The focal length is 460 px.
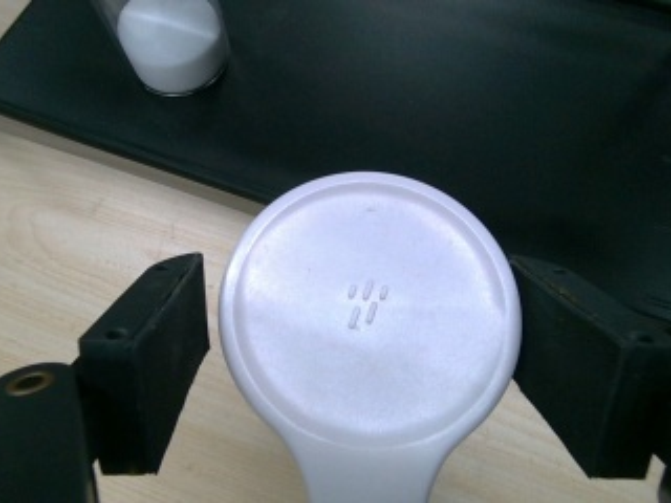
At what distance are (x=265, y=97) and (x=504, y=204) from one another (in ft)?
0.458

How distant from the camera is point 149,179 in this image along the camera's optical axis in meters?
0.244

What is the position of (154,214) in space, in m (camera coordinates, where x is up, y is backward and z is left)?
(0.020, -0.237, 0.097)

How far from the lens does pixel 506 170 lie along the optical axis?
237mm

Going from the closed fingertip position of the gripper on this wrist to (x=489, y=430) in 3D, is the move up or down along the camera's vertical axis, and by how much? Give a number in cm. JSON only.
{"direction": "down", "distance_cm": 7.0}

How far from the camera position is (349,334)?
7.6cm

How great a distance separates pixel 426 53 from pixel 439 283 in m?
0.220

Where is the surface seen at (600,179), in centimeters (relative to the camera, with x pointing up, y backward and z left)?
(3.6, -23.6, -13.3)

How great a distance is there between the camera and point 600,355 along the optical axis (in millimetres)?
70

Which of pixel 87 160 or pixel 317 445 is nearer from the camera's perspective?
pixel 317 445

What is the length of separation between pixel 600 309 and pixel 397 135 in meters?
0.183

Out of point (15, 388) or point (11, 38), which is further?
point (11, 38)

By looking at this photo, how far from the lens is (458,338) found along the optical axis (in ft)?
0.252

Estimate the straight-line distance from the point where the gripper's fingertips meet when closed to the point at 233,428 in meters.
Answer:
0.122

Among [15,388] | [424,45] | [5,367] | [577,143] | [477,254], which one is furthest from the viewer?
[424,45]

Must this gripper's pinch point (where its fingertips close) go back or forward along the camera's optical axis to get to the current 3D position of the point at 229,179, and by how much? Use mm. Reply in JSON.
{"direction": "forward", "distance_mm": 118}

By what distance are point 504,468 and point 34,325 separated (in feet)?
0.747

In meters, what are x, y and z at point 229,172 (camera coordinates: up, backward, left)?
(0.041, -0.233, 0.055)

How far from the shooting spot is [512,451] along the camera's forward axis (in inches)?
7.90

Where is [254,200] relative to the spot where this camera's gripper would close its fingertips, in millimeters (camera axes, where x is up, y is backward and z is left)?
(35, -116, 43)

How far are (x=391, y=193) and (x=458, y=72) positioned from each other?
0.202 metres

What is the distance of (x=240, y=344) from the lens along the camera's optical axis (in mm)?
76

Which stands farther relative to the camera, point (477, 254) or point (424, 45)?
point (424, 45)

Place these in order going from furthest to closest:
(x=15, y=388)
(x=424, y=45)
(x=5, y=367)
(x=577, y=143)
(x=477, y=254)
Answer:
(x=424, y=45), (x=577, y=143), (x=5, y=367), (x=477, y=254), (x=15, y=388)

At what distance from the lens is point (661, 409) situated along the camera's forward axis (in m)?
0.069

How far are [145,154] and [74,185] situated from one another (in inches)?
1.85

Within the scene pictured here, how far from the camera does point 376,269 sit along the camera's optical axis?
8.1cm
